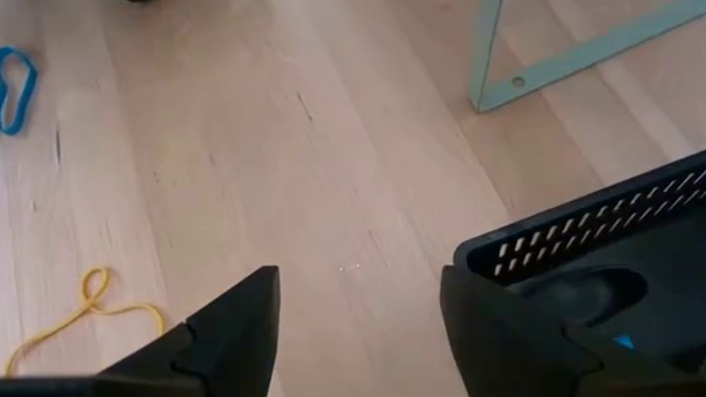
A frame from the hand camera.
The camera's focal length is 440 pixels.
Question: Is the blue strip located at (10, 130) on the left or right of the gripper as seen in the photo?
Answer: left

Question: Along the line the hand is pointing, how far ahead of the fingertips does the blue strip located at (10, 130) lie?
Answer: 21.3 cm

